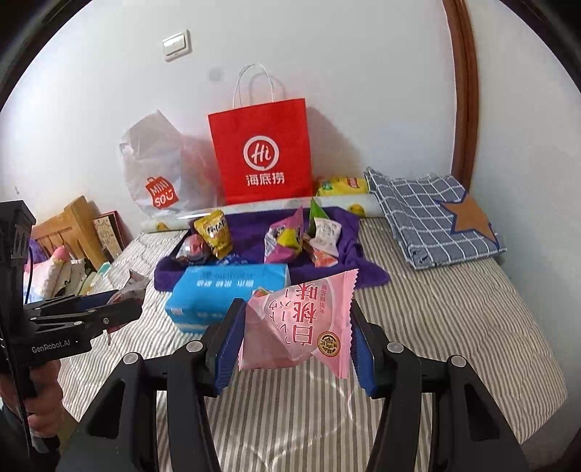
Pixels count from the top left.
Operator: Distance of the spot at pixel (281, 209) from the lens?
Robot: ~0.486m
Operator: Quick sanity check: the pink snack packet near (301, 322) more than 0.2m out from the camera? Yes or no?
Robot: no
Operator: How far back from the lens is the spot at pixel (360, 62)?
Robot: ~0.406m
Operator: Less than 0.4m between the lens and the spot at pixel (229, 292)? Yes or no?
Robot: yes
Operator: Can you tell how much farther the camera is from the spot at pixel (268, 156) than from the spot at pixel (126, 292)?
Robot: ~0.332m
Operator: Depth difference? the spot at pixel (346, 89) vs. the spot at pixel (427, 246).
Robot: ~0.118m
